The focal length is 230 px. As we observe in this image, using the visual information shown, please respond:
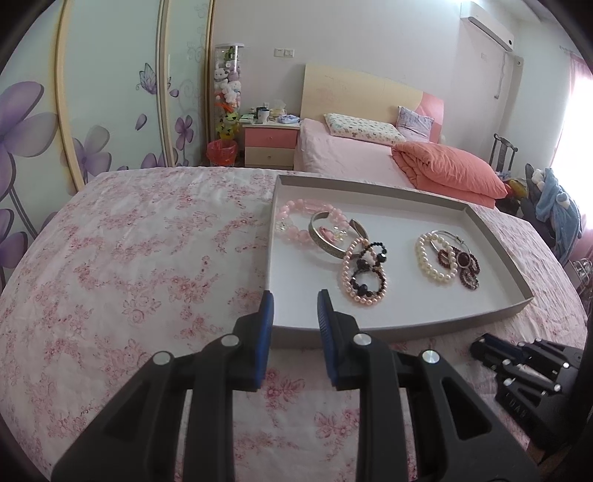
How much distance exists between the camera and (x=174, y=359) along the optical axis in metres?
0.064

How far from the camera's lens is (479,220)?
279mm

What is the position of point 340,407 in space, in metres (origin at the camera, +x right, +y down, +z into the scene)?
(0.031, 0.112, 0.123)

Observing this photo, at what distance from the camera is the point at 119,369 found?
0.373ft

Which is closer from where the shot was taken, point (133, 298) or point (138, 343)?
point (138, 343)

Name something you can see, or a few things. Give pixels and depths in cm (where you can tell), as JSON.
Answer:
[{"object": "flowered wardrobe", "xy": [37, 122]}, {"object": "silver bangle", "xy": [326, 237]}, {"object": "orange quilt", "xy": [449, 171], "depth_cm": 96.7}, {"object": "pink pearl bracelet", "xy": [365, 274]}, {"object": "nightstand", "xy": [271, 143], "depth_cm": 175.6}, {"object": "pink floral bedspread", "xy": [130, 260], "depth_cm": 19.4}]

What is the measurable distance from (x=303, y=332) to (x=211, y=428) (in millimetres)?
98

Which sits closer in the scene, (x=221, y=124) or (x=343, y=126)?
(x=343, y=126)

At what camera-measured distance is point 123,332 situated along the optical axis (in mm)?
137

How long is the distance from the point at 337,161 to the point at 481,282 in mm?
1111

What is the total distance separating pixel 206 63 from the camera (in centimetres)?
143.6

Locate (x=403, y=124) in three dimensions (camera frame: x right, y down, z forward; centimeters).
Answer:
(102.1, -111.2, 177.7)

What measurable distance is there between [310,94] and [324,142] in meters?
0.700

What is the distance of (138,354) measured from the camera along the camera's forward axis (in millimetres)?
127

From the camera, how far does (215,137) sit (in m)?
1.936

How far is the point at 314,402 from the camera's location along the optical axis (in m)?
0.125

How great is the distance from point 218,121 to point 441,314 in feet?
7.058

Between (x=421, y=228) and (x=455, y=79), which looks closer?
(x=421, y=228)
